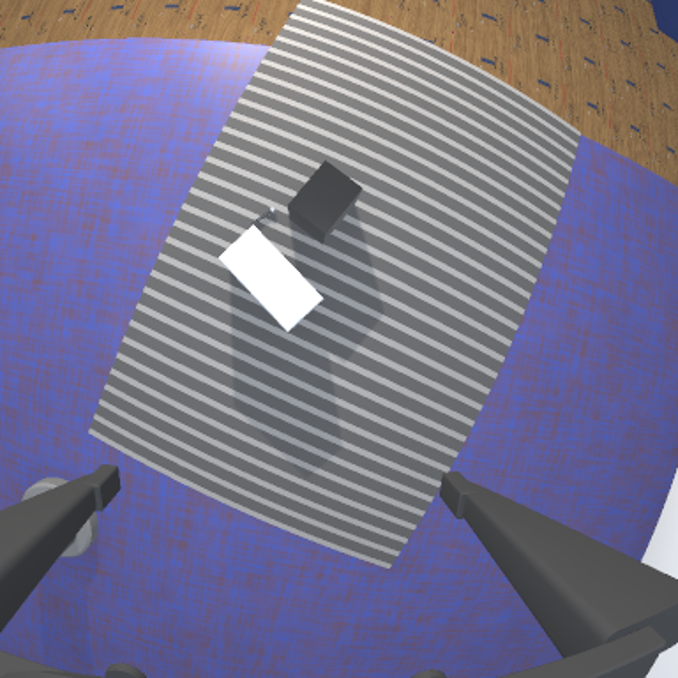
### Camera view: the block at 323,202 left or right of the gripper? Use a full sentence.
For alignment with the block at 323,202, the direction of travel is right.

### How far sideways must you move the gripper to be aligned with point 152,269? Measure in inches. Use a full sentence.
Measured left/right from the fingertips, point 152,269 sits 4.7 inches to the left.

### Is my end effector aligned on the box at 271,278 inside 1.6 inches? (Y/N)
N

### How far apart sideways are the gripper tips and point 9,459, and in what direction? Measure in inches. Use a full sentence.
The sideways correction needed to align the end effector with point 9,459 is 12.0 inches to the left.

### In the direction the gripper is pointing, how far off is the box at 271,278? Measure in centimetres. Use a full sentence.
Along the tool axis, the box at 271,278 sits beyond the tool tip by 20.5 centimetres.

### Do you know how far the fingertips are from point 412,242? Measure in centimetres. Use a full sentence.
Distance from the claw tips to point 412,242 is estimated at 30.4 centimetres.

